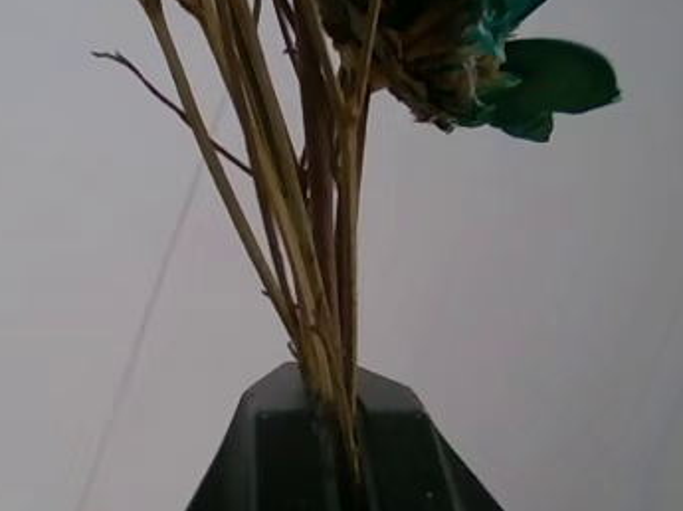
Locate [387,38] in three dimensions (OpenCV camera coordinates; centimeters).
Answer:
(0.5, -2.6, 9.9)

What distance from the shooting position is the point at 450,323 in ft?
2.714

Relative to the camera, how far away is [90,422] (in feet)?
1.986

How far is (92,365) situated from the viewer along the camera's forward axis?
593mm

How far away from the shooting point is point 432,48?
99 millimetres

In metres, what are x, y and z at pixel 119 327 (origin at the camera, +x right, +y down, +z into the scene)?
(-0.176, 0.057, 0.605)

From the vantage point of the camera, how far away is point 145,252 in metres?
0.604

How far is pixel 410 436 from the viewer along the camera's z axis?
73 millimetres

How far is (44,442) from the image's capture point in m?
0.576

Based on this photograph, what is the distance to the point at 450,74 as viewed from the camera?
0.101 m

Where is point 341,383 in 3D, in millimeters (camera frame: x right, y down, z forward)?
(0, 13, 79)

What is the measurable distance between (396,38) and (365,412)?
49 mm

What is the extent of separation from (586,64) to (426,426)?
0.058 meters

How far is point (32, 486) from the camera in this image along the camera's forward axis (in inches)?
22.73

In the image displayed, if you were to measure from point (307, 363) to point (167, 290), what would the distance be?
571mm
